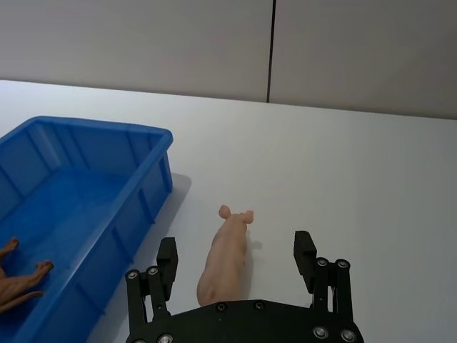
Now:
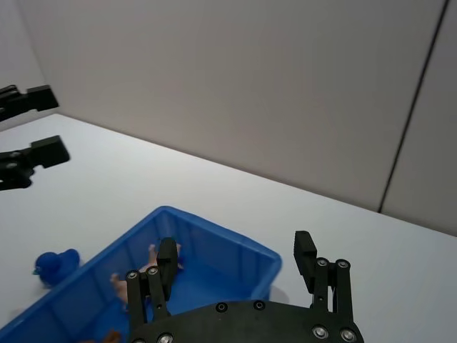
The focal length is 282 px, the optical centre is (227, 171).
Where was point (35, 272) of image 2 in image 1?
out of view
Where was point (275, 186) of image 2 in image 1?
[168, 98]
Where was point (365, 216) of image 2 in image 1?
[254, 108]
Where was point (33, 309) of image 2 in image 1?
out of view
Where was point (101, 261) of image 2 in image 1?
out of view
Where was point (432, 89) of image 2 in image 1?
out of view
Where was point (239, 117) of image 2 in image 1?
[115, 29]
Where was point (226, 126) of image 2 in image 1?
[104, 43]
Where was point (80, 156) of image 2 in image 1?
out of view
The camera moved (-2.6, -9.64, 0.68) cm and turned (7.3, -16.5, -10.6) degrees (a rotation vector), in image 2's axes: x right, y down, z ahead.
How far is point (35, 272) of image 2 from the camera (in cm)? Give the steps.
Match in image 1: out of view, so can't triangulate
Depth ≈ 34.6 cm
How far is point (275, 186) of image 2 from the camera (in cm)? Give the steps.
Match in image 1: (168, 98)
Lens distortion: small
Without the rotation = (168, 98) rotated by (-7.3, 16.5, 10.6) degrees = (261, 134)
Shift in y = 134 − 186 = -52 px
Pixels from centre = 134 − 171 = -37 px
Depth = (focal length × move down − pixels from centre × move ahead) ÷ shift = (282 × (-9.64) − (-37) × 0.68) ÷ (-52) = (-2718.48 − (-25.16)) ÷ (-52) = -2693.32 ÷ (-52) = 51.8 cm
